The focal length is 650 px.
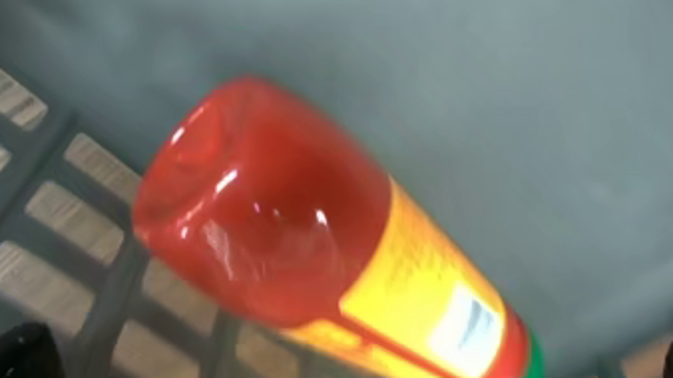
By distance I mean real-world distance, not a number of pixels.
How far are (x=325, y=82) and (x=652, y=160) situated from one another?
11.9 centimetres

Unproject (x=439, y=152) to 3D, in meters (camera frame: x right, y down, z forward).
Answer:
(0.035, -0.013, 0.219)

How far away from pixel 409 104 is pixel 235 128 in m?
0.07

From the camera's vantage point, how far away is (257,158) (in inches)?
6.48

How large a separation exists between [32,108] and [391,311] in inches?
4.51

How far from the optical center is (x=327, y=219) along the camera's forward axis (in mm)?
171

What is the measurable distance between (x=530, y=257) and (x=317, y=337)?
0.323 ft

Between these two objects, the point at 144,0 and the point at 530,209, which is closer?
the point at 144,0

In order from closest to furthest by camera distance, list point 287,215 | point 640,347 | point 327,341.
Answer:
point 287,215, point 327,341, point 640,347

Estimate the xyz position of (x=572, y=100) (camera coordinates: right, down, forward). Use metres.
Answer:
(0.079, -0.030, 0.210)

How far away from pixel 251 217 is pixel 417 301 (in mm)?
57

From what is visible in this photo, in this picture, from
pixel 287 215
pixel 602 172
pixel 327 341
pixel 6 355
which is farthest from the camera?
pixel 602 172

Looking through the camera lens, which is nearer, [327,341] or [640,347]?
[327,341]

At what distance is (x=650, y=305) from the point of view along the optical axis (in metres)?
0.25

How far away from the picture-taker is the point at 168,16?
0.624 ft

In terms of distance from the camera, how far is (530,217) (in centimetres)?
23.5

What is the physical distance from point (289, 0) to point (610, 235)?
14.8cm

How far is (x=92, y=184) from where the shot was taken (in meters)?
0.18

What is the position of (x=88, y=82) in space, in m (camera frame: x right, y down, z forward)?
(-0.073, -0.032, 0.194)

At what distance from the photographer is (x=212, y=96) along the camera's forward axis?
0.19 meters

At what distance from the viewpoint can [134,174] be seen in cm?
19.7

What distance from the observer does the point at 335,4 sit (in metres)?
0.19

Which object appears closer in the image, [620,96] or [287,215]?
[287,215]
